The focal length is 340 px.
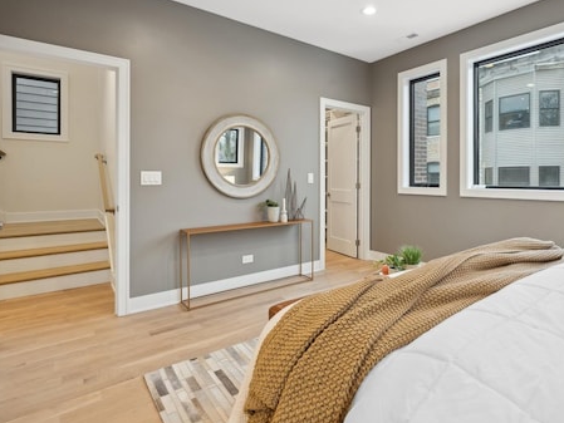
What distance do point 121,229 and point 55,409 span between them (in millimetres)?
1462

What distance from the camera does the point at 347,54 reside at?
4324 mm

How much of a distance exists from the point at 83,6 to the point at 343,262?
12.8ft

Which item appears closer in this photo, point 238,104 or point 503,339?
point 503,339

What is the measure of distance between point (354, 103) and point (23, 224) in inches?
183

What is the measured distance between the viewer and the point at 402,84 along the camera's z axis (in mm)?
4178

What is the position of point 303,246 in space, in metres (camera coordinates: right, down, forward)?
(0.28, 0.42, 4.16)

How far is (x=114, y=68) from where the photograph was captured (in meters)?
2.98

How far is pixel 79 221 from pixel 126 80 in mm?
2843

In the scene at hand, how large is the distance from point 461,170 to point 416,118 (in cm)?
105

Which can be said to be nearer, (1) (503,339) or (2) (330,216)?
(1) (503,339)

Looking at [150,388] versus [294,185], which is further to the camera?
[294,185]

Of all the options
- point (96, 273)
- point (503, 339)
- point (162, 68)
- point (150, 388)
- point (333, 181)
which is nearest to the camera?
point (503, 339)

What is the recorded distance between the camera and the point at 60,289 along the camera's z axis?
12.3ft

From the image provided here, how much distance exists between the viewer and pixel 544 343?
27.6 inches

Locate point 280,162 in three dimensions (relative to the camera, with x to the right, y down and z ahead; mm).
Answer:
(7, -569, 3894)

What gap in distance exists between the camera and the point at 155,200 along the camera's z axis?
3.23 m

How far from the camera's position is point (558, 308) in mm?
835

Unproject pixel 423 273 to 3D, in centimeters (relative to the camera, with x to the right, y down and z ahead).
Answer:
(52, 22, 119)

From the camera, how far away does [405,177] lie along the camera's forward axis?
14.1 feet

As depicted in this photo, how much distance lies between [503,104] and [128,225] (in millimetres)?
3832

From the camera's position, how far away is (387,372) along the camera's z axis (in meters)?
0.74

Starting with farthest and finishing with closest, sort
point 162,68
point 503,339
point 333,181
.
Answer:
point 333,181
point 162,68
point 503,339
